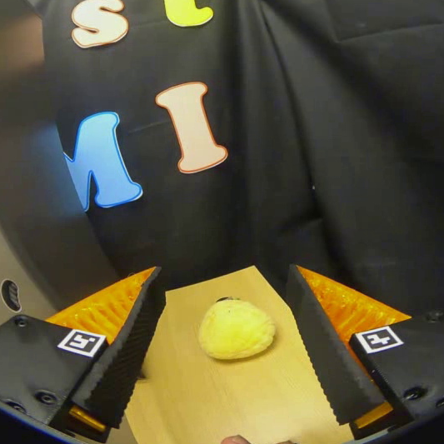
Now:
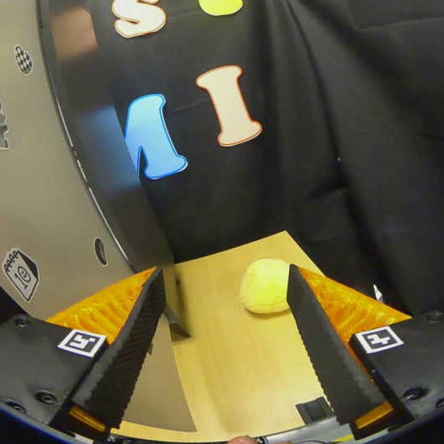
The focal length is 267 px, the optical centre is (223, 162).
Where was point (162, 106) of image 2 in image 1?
[115, 126]
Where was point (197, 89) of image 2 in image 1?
[156, 108]
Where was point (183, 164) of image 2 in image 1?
[138, 192]
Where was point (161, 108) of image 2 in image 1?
[114, 129]
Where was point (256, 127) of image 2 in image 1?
[222, 152]
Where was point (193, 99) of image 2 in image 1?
[152, 119]
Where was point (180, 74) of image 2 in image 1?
[139, 91]
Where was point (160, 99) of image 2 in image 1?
[114, 118]
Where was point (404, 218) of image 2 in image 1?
[388, 251]
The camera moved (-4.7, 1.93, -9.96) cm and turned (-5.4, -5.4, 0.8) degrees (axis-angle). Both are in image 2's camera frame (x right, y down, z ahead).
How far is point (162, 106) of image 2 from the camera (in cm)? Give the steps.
Match in image 1: (115, 126)
Lens distortion: too large to triangulate
Depth by eye ≈ 85.2 cm
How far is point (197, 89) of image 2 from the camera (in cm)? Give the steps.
Match in image 1: (156, 108)
Lens distortion: too large to triangulate
Depth by eye ≈ 89.5 cm
